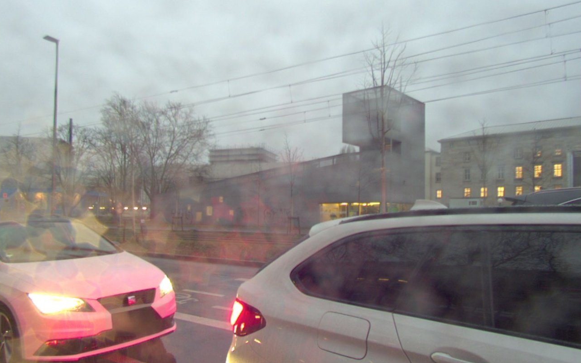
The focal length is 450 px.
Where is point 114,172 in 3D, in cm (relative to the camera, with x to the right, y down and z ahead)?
(-2599, -134, 6472)

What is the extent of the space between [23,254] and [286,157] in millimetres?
20058

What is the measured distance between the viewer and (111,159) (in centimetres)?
6445

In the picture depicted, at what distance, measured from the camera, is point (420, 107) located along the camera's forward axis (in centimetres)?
5031

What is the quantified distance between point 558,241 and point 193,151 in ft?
261

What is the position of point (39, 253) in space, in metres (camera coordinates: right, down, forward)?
(-3.28, 0.91, 5.61)

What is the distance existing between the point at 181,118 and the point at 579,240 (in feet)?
264

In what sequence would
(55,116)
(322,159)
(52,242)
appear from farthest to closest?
(322,159) → (55,116) → (52,242)

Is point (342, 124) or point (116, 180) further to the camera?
point (116, 180)

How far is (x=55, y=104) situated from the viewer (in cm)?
1892

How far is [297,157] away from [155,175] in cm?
5266

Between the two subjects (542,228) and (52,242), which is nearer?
(542,228)

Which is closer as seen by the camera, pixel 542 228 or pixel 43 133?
pixel 542 228

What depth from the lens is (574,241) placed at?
1.75 m

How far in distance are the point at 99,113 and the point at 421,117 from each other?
5270 cm

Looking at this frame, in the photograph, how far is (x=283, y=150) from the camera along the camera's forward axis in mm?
26010

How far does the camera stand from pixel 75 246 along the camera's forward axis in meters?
6.09

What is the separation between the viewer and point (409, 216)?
7.05 ft

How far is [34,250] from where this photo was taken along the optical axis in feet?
18.4

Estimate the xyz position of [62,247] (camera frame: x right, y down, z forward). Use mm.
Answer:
(-3132, 877, 5906)

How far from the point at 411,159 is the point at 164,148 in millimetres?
41392

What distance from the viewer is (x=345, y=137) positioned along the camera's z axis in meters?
46.2

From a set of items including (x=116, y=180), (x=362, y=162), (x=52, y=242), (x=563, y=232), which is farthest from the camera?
(x=116, y=180)
